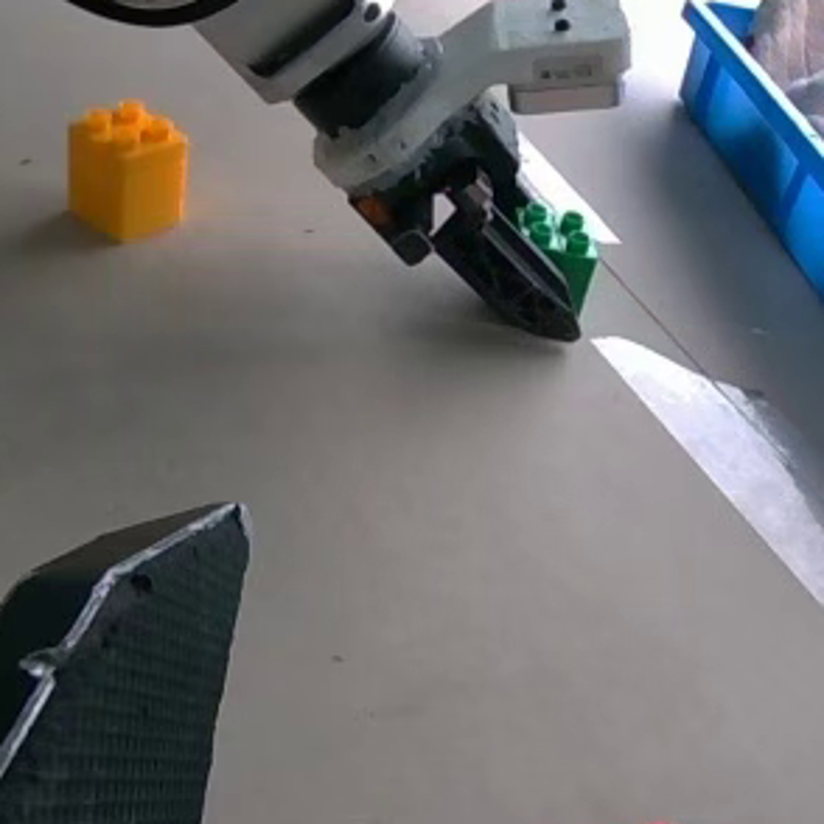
The yellow-orange cube — how wide is it in reality (m)?
Approximately 0.041 meters.
